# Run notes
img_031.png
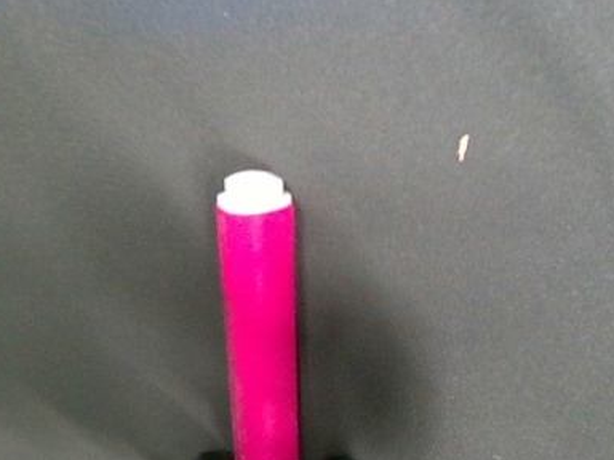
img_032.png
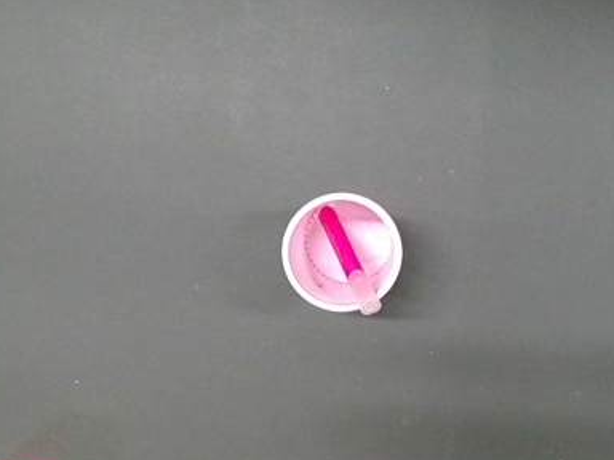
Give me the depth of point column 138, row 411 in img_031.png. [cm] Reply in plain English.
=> I'd estimate 15.5 centimeters.
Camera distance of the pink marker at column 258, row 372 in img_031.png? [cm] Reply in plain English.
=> 13.0 centimeters, roughly.
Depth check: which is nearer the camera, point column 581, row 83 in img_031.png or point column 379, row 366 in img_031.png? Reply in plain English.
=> It's point column 581, row 83 in img_031.png.
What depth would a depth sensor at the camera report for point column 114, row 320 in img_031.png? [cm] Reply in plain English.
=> Around 14.8 centimeters.
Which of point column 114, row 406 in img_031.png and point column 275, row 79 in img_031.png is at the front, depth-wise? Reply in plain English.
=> Point column 275, row 79 in img_031.png sits closer.
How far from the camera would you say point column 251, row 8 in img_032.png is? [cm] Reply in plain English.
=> 55.2 centimeters, roughly.
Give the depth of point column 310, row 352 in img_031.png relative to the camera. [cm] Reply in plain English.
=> Roughly 14.2 centimeters.
